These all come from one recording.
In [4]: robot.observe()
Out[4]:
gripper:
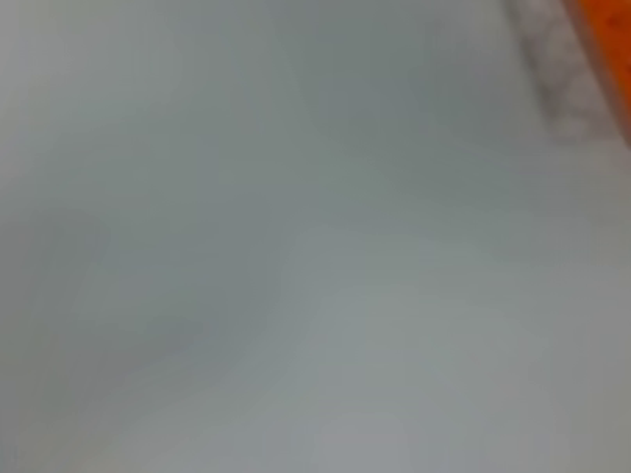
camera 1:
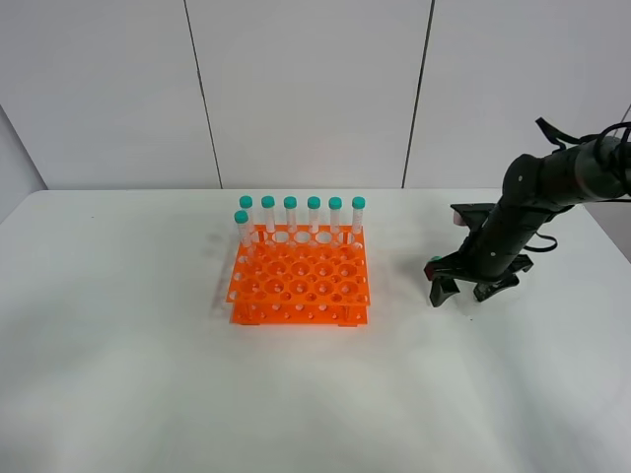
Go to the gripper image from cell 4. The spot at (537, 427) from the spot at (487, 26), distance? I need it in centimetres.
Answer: 23.6 cm
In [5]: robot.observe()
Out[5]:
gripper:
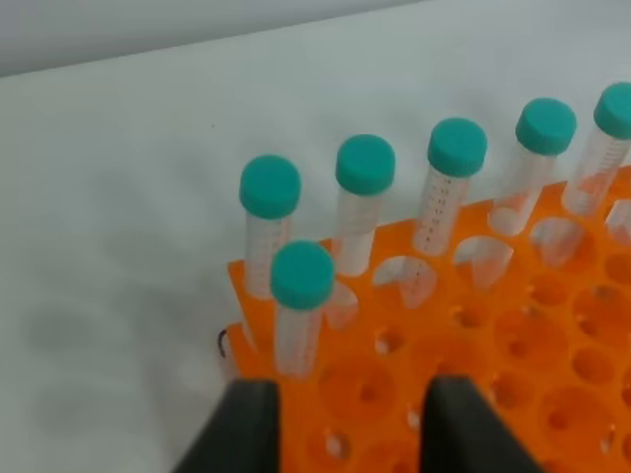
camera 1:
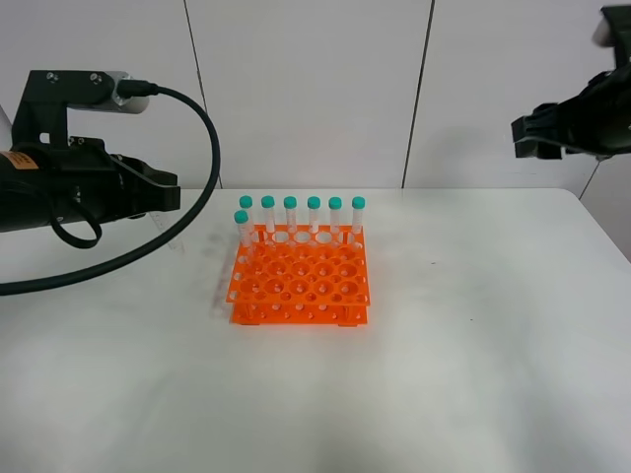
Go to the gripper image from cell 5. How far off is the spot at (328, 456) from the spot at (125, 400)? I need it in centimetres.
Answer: 9.9 cm
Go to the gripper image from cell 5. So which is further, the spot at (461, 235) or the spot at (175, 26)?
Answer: The spot at (175, 26)
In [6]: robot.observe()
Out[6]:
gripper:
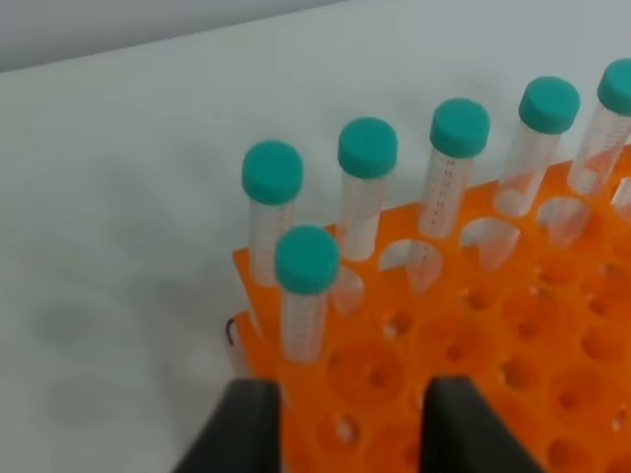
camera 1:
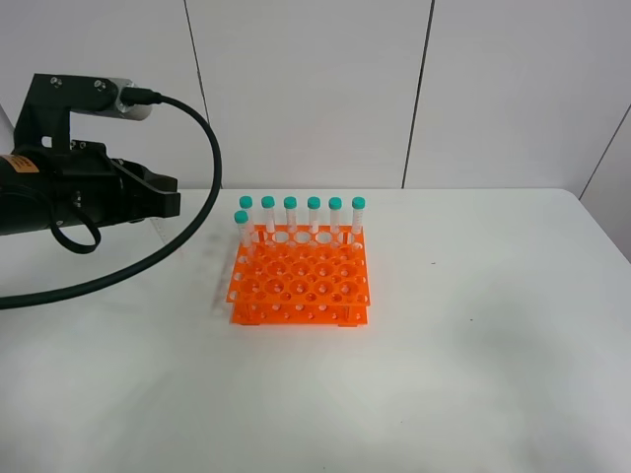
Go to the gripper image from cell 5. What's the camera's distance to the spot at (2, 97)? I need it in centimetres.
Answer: 49.3 cm
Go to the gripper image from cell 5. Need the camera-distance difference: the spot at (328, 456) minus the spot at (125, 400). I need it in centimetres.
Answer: -5.2 cm
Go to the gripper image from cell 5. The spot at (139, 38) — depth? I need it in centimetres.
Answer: 52.3 cm
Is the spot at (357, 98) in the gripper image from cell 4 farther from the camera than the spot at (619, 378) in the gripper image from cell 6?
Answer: Yes
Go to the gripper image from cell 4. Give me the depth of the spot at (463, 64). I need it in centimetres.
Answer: 50.4 cm
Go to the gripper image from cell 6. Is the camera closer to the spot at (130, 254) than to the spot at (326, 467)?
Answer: No
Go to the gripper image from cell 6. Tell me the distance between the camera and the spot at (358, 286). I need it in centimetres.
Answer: 38.0 cm
